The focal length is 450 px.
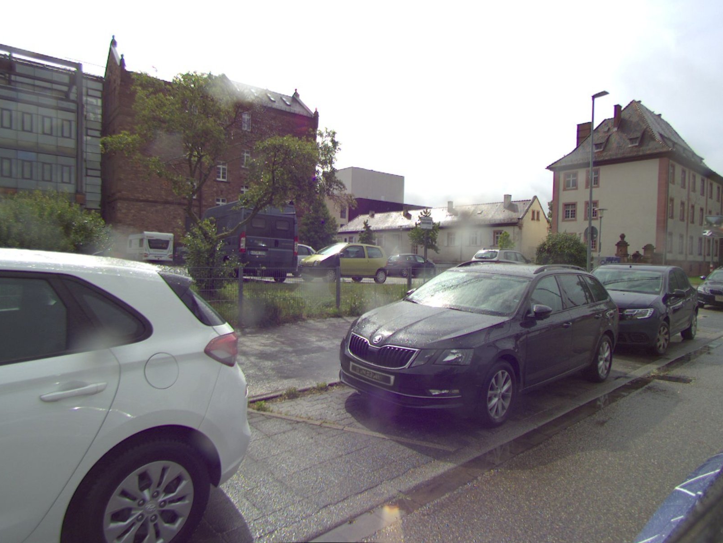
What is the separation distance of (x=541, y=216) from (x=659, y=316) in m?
54.1

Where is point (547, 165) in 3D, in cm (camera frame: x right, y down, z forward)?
(2127, -1169, 5321)

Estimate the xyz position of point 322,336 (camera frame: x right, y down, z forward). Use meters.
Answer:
(-0.68, 1.09, 7.73)

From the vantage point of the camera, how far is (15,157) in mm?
34723

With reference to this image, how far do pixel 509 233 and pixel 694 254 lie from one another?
19667 millimetres

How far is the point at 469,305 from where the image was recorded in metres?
6.37

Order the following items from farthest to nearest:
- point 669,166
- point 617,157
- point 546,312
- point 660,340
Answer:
1. point 617,157
2. point 669,166
3. point 660,340
4. point 546,312

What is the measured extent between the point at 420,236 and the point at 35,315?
58.9 metres

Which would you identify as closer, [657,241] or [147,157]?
[147,157]

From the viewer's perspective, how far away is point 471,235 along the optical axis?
61.2 m

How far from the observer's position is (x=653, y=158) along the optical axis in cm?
4573

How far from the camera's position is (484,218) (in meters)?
60.3

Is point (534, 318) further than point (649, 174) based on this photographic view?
No

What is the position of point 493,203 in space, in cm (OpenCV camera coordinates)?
(1765, -884, 6189)

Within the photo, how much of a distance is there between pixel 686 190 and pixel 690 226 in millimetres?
4032

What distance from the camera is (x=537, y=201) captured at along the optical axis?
190 ft

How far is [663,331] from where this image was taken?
26.5 feet

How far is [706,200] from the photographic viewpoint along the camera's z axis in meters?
53.9

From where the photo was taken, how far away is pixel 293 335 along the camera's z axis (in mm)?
7642

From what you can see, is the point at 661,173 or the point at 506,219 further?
the point at 506,219

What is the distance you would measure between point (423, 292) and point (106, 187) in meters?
47.0

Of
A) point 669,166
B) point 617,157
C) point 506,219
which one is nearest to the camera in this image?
point 669,166

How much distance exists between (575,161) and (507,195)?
10408 mm
